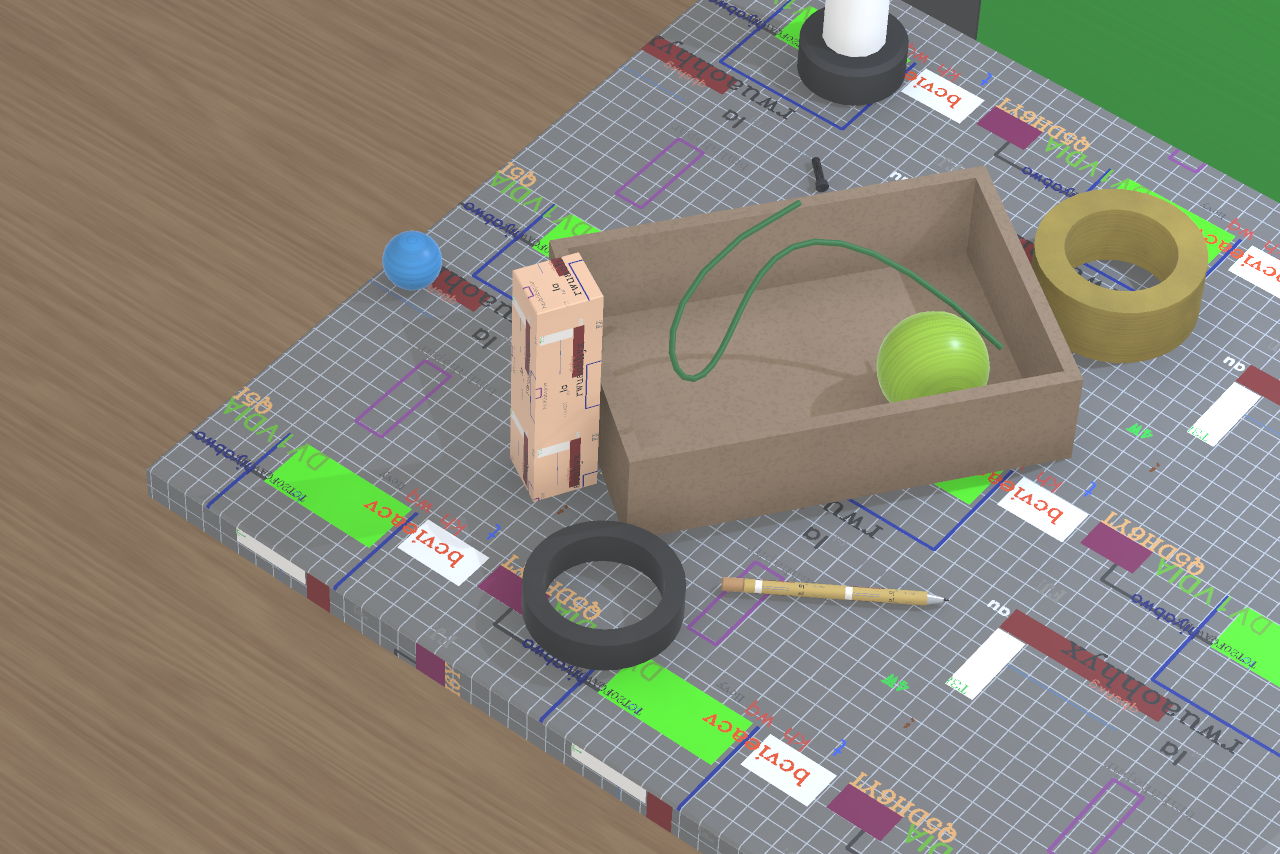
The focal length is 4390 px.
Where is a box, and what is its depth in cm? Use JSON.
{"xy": [555, 376], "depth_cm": 273.1}
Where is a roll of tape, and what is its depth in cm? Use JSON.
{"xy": [603, 642], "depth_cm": 270.5}
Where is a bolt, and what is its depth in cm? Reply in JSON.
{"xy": [819, 176], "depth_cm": 301.0}
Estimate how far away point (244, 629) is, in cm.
386.9
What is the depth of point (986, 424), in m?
2.804
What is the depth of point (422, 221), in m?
4.216
